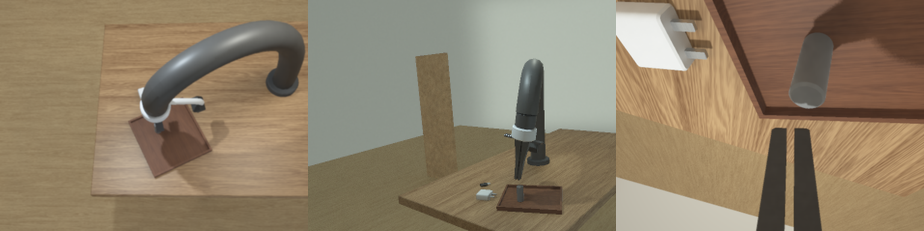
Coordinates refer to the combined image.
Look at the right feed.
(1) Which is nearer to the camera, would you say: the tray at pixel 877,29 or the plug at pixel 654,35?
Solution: The tray.
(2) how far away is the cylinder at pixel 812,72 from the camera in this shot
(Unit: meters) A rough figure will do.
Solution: 0.12 meters.
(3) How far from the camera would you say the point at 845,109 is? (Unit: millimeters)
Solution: 188 millimeters.
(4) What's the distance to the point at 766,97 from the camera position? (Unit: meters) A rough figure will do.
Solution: 0.20 meters.
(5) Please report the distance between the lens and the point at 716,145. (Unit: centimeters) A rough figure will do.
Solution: 246 centimeters.
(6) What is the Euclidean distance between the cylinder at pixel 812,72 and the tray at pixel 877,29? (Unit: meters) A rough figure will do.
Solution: 0.05 meters.
